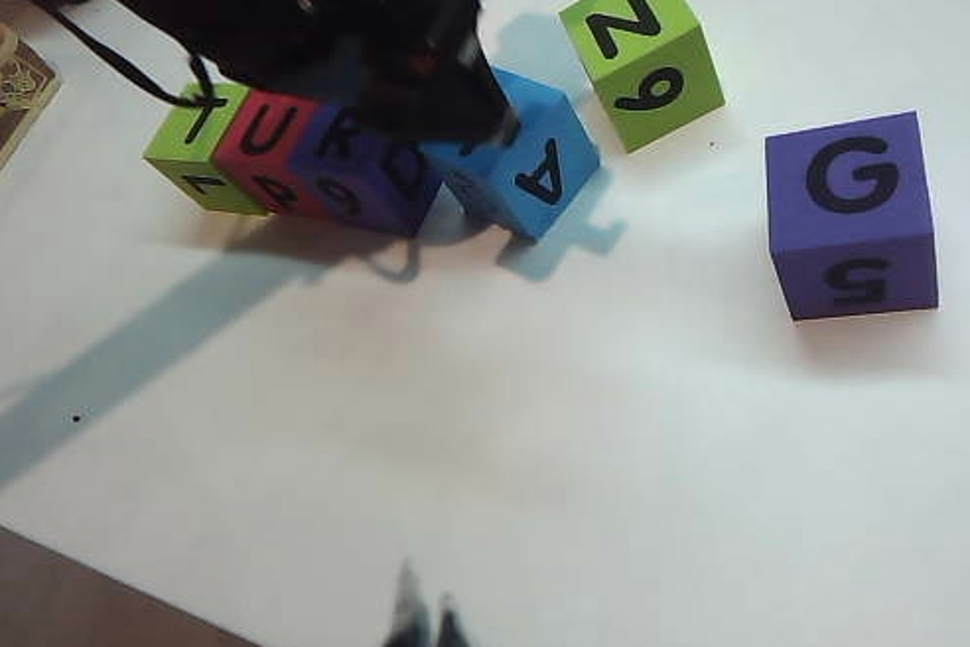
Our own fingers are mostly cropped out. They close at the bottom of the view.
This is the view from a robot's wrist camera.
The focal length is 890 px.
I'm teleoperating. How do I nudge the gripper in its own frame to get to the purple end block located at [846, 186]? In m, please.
Right by 0.117 meters, down by 0.051 meters, forward by 0.215 meters
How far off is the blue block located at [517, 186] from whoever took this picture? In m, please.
0.383 meters
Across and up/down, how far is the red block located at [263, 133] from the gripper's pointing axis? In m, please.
Left by 0.124 meters, down by 0.091 meters
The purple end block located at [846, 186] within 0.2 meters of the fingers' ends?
No
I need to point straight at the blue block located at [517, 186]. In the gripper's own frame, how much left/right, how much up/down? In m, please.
Right by 0.004 meters, down by 0.086 meters
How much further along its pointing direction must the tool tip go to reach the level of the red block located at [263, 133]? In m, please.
0.354 meters
